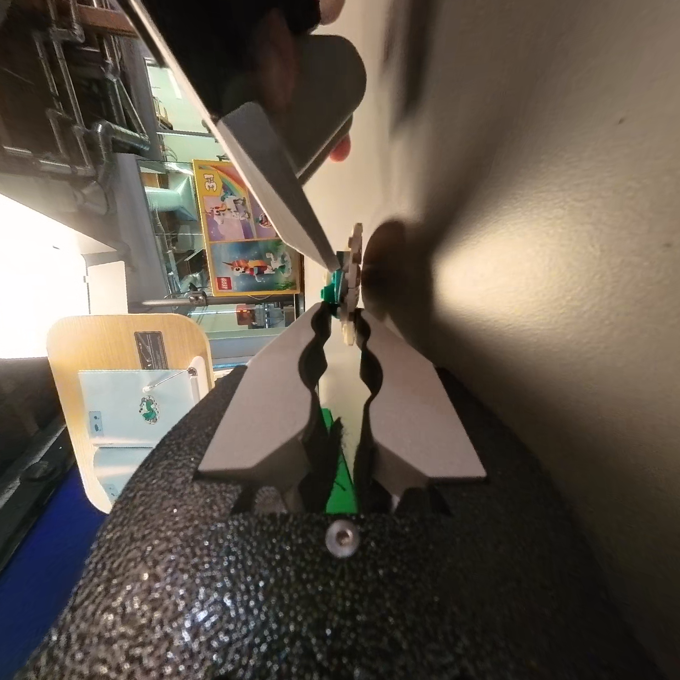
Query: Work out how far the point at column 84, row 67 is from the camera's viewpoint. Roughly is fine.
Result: 3.57 metres
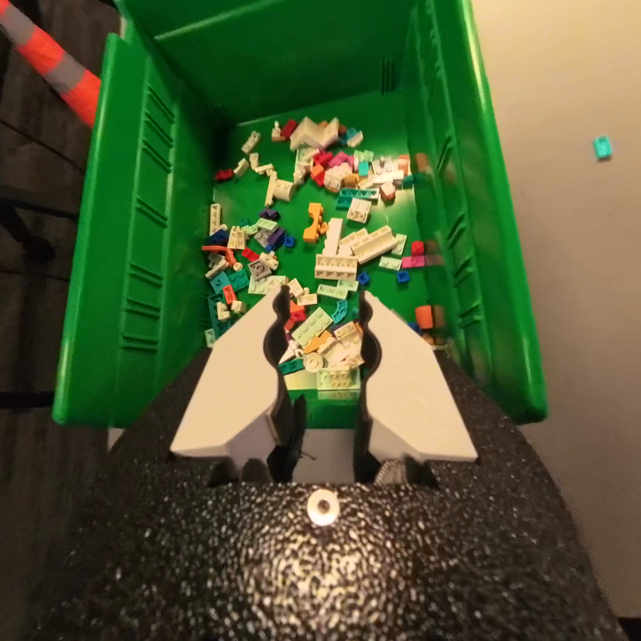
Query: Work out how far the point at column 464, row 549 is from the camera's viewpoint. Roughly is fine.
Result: 0.04 metres
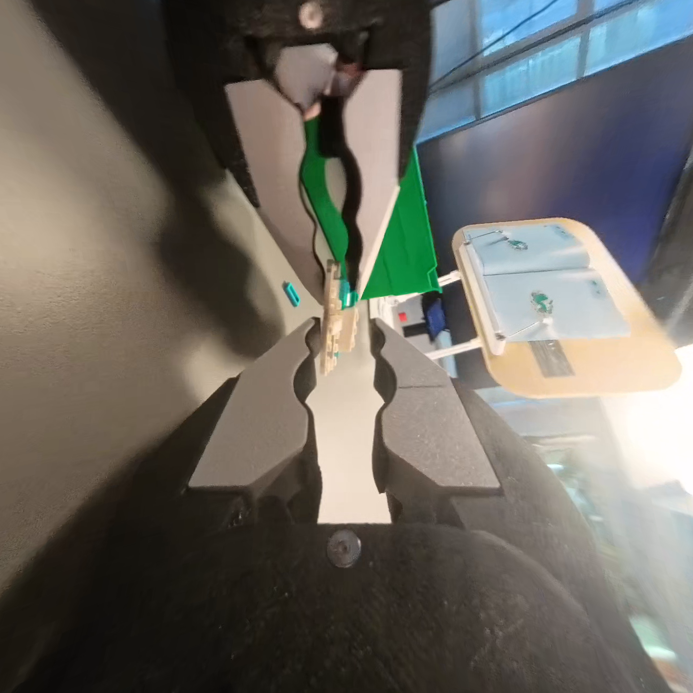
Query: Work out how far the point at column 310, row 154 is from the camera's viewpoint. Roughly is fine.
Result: 0.25 metres
